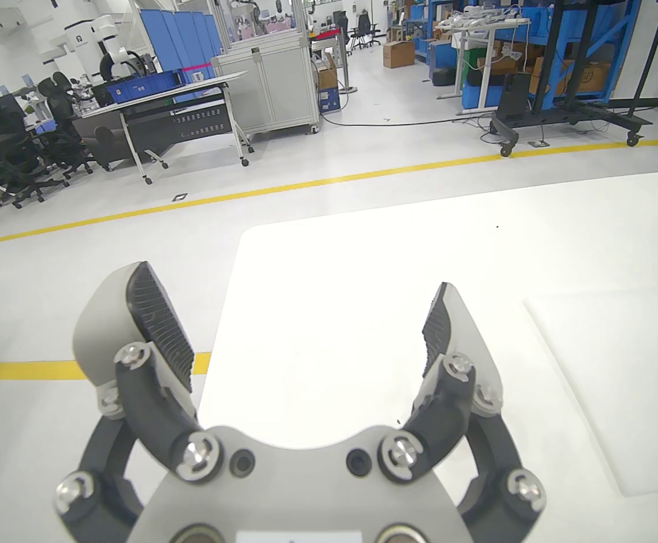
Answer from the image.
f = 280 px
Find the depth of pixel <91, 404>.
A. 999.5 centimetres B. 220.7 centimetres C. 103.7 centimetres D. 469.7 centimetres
C.
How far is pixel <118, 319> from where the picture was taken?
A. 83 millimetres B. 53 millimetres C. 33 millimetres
A.
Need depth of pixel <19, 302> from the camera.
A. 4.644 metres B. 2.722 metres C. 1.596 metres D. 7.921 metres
C.
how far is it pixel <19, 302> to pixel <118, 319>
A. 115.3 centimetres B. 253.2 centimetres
B.
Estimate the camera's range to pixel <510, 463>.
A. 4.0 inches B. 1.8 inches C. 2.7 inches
C.
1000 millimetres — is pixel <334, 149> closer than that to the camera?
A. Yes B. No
B.
